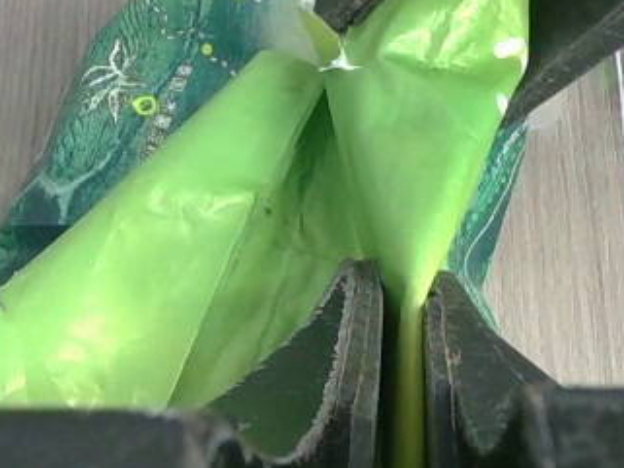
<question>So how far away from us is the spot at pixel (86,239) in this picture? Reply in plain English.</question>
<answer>The camera is 0.147m from the spot at pixel (86,239).</answer>
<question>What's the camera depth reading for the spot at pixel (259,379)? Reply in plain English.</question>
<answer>Estimated at 0.090m.</answer>
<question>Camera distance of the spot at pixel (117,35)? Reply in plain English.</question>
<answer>Around 0.202m.</answer>
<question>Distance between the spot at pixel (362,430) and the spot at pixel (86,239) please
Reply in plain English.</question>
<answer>It comes to 0.089m.</answer>
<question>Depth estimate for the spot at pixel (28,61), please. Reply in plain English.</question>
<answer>Looks like 0.297m.</answer>
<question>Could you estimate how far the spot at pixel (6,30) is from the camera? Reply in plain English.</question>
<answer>Roughly 0.297m.</answer>
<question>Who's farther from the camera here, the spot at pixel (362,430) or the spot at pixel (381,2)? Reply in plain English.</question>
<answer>It would be the spot at pixel (381,2).</answer>
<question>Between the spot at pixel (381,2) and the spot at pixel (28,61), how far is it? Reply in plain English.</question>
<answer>Straight line: 0.188m.</answer>
